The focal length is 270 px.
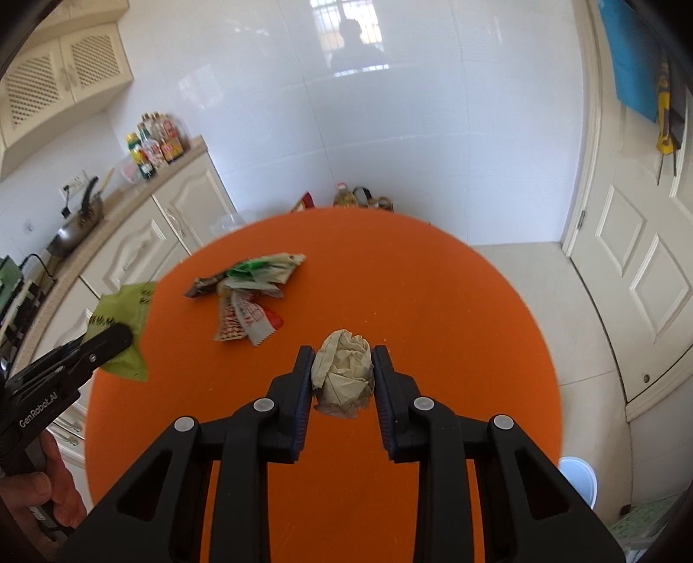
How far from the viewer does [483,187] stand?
0.968 metres

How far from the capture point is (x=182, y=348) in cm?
26.2

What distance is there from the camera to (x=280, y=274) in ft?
0.897

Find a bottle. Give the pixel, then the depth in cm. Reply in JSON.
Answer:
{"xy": [347, 197], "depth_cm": 105.0}

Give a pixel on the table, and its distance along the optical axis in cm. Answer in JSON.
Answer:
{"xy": [455, 325], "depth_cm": 20.3}

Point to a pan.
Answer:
(72,228)

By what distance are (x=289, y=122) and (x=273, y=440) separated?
1.079m

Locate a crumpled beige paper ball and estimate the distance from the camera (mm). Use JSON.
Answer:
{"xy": [344, 373], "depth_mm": 100}

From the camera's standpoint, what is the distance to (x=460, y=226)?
1132 millimetres

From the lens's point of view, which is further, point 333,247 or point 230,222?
point 230,222

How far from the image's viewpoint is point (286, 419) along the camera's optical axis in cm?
7.2

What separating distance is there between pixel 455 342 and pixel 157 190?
1008 millimetres

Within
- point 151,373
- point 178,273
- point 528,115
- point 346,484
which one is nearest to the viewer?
point 346,484

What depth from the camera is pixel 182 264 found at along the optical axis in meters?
0.396

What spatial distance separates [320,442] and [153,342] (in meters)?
0.261

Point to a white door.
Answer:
(641, 269)

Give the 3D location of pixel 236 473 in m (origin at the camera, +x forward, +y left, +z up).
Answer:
(0.048, 0.024, -0.044)

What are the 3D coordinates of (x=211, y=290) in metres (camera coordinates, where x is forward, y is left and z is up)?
(0.316, 0.165, -0.008)

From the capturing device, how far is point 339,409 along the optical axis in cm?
9.6

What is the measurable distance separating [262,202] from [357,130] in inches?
21.90

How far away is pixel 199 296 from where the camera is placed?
319mm

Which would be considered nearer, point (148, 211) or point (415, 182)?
point (148, 211)
